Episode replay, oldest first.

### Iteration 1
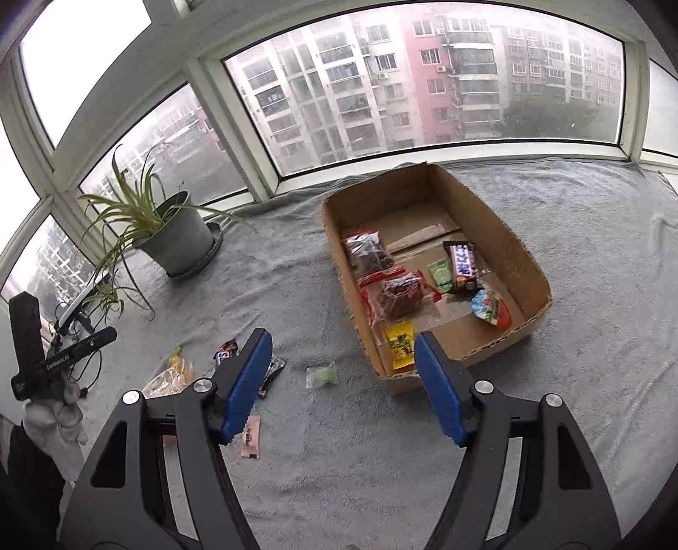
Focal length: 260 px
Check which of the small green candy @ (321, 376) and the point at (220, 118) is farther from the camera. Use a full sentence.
When the small green candy @ (321, 376) and the point at (220, 118) are compared by camera distance, the farther is the point at (220, 118).

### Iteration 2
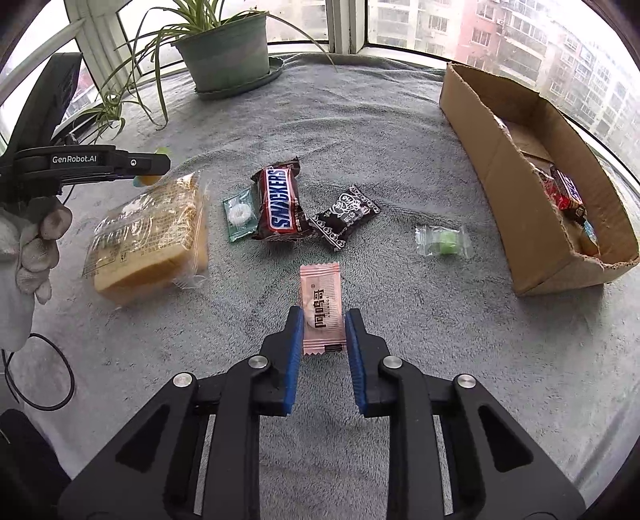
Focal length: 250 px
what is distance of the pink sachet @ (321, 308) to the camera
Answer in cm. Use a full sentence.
The pink sachet @ (321, 308) has a depth from the camera of 11.9 centimetres.
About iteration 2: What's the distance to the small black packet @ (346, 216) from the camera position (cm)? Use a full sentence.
Seen from the camera, the small black packet @ (346, 216) lies at a depth of 15.8 centimetres.

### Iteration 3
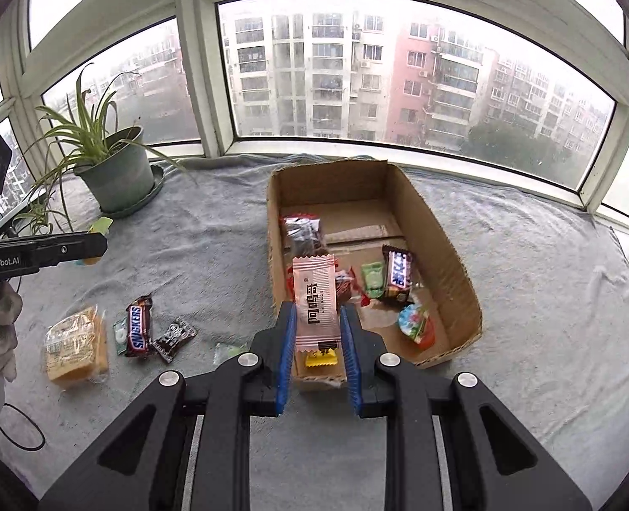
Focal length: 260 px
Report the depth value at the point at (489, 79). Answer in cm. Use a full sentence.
From the viewpoint of this photo, the point at (489, 79) is 28.6 centimetres away.
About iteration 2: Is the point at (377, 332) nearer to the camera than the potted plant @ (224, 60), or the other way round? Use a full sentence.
Comparing how far the potted plant @ (224, 60) and the point at (377, 332) are from the camera, the nearer is the point at (377, 332).
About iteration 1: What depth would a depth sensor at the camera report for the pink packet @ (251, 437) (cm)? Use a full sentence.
The pink packet @ (251, 437) is at a depth of 22.3 centimetres.
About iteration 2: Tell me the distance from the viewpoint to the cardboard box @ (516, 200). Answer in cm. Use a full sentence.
The distance from the camera to the cardboard box @ (516, 200) comes out to 12.6 centimetres.
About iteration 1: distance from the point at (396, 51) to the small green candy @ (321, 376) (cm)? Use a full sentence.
The 3D distance between the point at (396, 51) and the small green candy @ (321, 376) comes to 46.9 centimetres.
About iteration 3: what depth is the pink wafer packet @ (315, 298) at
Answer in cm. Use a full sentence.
The depth of the pink wafer packet @ (315, 298) is 12.1 centimetres.
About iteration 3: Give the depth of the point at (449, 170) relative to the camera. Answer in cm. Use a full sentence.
The range from the camera to the point at (449, 170) is 40.6 centimetres.
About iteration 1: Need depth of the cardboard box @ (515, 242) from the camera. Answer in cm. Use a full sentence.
Seen from the camera, the cardboard box @ (515, 242) lies at a depth of 20.9 centimetres.
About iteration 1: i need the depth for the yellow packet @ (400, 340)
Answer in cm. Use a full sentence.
From the lens, the yellow packet @ (400, 340) is about 23.3 centimetres away.
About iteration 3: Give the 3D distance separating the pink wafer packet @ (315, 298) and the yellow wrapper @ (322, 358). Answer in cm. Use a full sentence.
Measured in 3D, the distance from the pink wafer packet @ (315, 298) to the yellow wrapper @ (322, 358) is 11.3 centimetres.
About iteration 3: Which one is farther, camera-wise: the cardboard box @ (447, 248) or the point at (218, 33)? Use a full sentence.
Looking at the cardboard box @ (447, 248) and the point at (218, 33), the one further back is the point at (218, 33).
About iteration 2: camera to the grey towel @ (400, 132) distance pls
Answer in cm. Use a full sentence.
Along the camera's viewing axis, the grey towel @ (400, 132) is 21.5 centimetres out.
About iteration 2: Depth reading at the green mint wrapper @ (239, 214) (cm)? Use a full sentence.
The depth of the green mint wrapper @ (239, 214) is 17.4 centimetres.
